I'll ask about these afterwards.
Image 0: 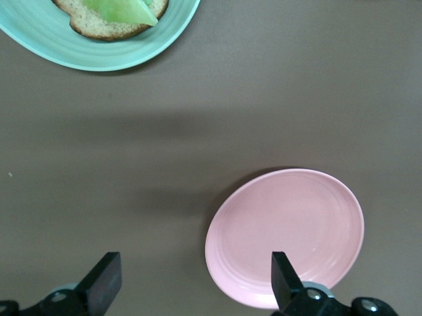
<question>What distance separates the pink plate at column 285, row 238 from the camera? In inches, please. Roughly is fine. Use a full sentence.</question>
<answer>The pink plate at column 285, row 238 appears at a camera distance of 13 in.</answer>
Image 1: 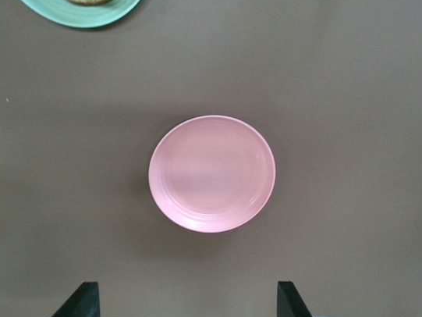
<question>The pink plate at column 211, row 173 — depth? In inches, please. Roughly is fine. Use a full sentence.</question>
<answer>Along the camera's viewing axis, the pink plate at column 211, row 173 is 20 in out.</answer>
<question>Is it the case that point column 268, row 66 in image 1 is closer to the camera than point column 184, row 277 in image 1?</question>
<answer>Yes</answer>
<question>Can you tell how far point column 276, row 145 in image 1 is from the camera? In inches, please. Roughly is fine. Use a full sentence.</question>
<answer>The estimated depth of point column 276, row 145 in image 1 from the camera is 19 in.</answer>
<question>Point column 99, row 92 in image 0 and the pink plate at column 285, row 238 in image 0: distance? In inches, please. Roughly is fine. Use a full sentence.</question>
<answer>Measured point to point, point column 99, row 92 in image 0 and the pink plate at column 285, row 238 in image 0 are 11 in apart.</answer>
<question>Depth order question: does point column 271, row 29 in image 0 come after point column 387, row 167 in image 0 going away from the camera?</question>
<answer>No</answer>
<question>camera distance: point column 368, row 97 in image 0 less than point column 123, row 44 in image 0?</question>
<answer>No</answer>
